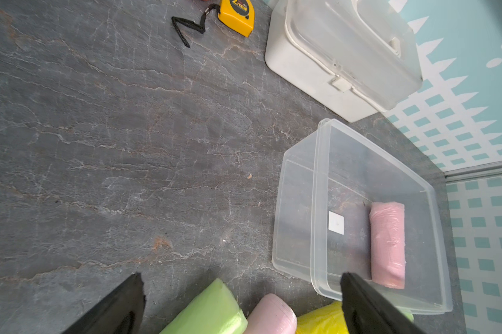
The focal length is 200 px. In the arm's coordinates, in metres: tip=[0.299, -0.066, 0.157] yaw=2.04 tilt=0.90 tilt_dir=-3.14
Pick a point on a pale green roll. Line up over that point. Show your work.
Pale green roll: pixel (206, 329)
Where the gripper would land: (173, 261)
Error right in the picture ~ 0.028 m
Error up in the picture ~ -0.053 m
Picture right, in the arm's axes = (cos(yaw), sin(yaw)) = (cos(2.04), sin(2.04)) = (-0.452, 0.892)
Picture up, in the arm's axes = (-sin(yaw), cos(yaw)) = (-0.892, -0.452)
Move = error right * picture right + error up * picture up = 0.028 * (-0.452, 0.892) + (-0.053) * (-0.892, -0.452) = (0.035, 0.049) m
New position = tip + move = (0.299, -0.066) + (0.035, 0.049) = (0.334, -0.017) m
Length of the move = sqrt(0.035**2 + 0.049**2) = 0.060 m
Lined up already (within 0.02 m)? 0.060 >= 0.02, so no
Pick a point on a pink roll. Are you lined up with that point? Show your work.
Pink roll: pixel (387, 213)
Where the gripper would land: (173, 261)
Error right in the picture ~ 0.366 m
Error up in the picture ~ 0.065 m
Picture right, in the arm's axes = (cos(yaw), sin(yaw)) = (cos(2.04), sin(2.04)) = (-0.452, 0.892)
Picture up, in the arm's axes = (-sin(yaw), cos(yaw)) = (-0.892, -0.452)
Move = error right * picture right + error up * picture up = 0.366 * (-0.452, 0.892) + 0.065 * (-0.892, -0.452) = (-0.223, 0.297) m
New position = tip + move = (0.299, -0.066) + (-0.223, 0.297) = (0.076, 0.231) m
Length of the move = sqrt((-0.223)**2 + 0.297**2) = 0.371 m
Lined up (within 0.02 m)? 0.371 >= 0.02, so no
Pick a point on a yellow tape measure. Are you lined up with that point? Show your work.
Yellow tape measure: pixel (236, 14)
Where the gripper would land: (173, 261)
Error right in the picture ~ 0.055 m
Error up in the picture ~ 0.336 m
Picture right, in the arm's axes = (cos(yaw), sin(yaw)) = (cos(2.04), sin(2.04)) = (-0.452, 0.892)
Picture up, in the arm's axes = (-sin(yaw), cos(yaw)) = (-0.892, -0.452)
Move = error right * picture right + error up * picture up = 0.055 * (-0.452, 0.892) + 0.336 * (-0.892, -0.452) = (-0.325, -0.103) m
New position = tip + move = (0.299, -0.066) + (-0.325, -0.103) = (-0.026, -0.169) m
Length of the move = sqrt((-0.325)**2 + (-0.103)**2) = 0.341 m
Lined up (within 0.02 m)? 0.341 >= 0.02, so no
